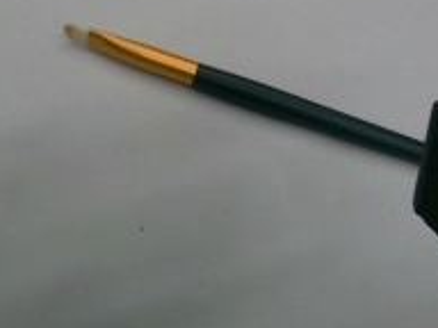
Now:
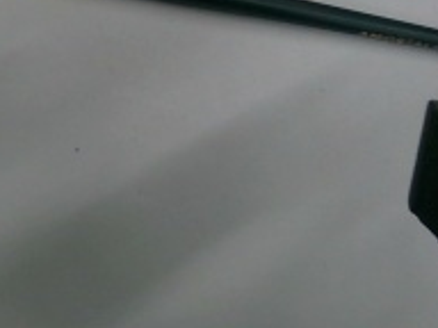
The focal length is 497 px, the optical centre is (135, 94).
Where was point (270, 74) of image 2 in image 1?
[338, 187]
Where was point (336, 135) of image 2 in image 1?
[407, 260]
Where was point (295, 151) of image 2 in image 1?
[364, 269]
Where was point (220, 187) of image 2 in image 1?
[284, 293]
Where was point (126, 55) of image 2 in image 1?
[201, 147]
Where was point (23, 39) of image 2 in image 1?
[107, 117]
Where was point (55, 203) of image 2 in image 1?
[111, 278]
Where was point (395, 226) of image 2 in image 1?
out of view
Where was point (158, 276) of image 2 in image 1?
out of view
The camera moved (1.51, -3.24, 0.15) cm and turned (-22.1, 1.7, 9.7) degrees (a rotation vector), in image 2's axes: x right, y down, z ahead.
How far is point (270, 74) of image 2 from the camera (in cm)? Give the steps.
Same point in image 1: (338, 187)
Lens distortion: small
Corrected for the turn = (338, 187) rotated by (22.1, -1.7, -9.7) degrees = (320, -41)
Disparity in y = -41 − 74 = -115 px
Pixels from centre = -41 − 94 = -135 px
Depth = (focal length × move down − pixels from centre × move ahead) ÷ disparity = (497 × (-3.24) − (-135) × 0.15) ÷ (-115) = (-1610.28 − (-20.25)) ÷ (-115) = -1590.03 ÷ (-115) = 13.8 cm
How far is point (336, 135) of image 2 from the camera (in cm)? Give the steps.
Same point in image 1: (407, 260)
Lens distortion: small
Corrected for the turn = (407, 260) rotated by (22.1, -1.7, -9.7) degrees = (386, 18)
Disparity in y = 18 − 135 = -117 px
Pixels from centre = 18 − 94 = -76 px
Depth = (focal length × move down − pixels from centre × move ahead) ÷ disparity = (497 × (-3.24) − (-76) × 0.15) ÷ (-117) = (-1610.28 − (-11.4)) ÷ (-117) = -1598.88 ÷ (-117) = 13.7 cm
